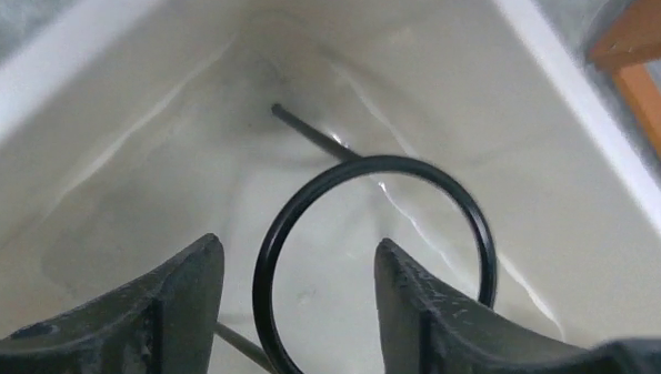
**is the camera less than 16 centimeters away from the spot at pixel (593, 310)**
No

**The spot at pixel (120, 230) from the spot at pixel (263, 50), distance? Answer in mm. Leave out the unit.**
116

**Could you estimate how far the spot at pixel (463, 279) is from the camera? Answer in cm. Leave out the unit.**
30.0

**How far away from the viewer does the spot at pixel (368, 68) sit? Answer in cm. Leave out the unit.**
20.7

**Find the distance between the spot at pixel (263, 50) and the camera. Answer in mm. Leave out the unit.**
245

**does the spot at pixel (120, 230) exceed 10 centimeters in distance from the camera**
Yes

